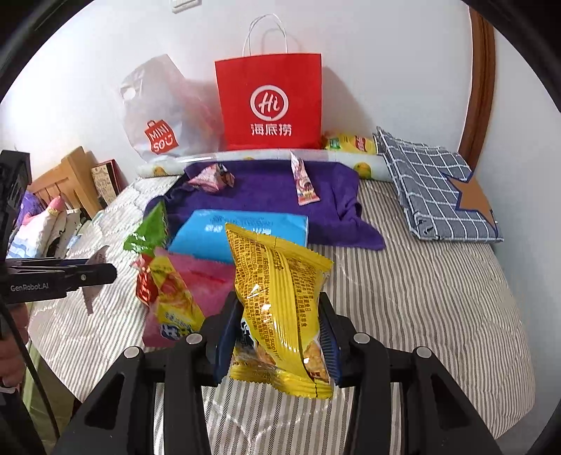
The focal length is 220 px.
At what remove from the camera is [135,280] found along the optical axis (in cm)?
26.4

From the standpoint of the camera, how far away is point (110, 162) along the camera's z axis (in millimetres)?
650

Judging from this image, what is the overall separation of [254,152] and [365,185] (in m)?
0.25

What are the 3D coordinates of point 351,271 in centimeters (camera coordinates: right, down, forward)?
(9.6, 3.6, 26.8)

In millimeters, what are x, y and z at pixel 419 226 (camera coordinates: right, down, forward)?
(224, -27, 288)

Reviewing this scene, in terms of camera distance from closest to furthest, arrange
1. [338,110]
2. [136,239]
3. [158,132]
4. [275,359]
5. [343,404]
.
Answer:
[275,359] → [343,404] → [136,239] → [158,132] → [338,110]

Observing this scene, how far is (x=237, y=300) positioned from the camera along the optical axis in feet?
0.34

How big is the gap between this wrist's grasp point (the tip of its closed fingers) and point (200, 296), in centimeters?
9.2

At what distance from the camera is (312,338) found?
0.279ft

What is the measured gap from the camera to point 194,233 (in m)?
0.24

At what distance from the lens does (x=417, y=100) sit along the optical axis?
39.1 centimetres

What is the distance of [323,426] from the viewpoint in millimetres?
141

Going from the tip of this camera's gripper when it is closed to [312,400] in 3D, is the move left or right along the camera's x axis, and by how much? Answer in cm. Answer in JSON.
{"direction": "right", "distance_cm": 3.2}

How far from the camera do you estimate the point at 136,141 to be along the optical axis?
0.46m

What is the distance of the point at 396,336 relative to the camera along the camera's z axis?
197mm

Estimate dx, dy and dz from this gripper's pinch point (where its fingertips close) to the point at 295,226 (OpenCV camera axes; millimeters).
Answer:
(19, -55, 115)

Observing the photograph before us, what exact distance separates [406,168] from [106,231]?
24.67 inches

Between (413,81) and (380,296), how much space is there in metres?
0.55

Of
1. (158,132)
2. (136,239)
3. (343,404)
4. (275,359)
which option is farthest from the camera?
(158,132)

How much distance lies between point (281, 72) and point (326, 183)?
255mm

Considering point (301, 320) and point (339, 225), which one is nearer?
point (301, 320)

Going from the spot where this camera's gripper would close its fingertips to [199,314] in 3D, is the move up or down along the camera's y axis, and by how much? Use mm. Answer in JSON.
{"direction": "down", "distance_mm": 28}

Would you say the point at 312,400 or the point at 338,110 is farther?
the point at 338,110

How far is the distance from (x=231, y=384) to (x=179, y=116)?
0.52 m

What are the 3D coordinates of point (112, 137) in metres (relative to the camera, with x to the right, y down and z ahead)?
(-0.651, -0.417, 0.585)

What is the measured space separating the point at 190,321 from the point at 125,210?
0.39 m

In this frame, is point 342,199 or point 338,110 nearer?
point 342,199
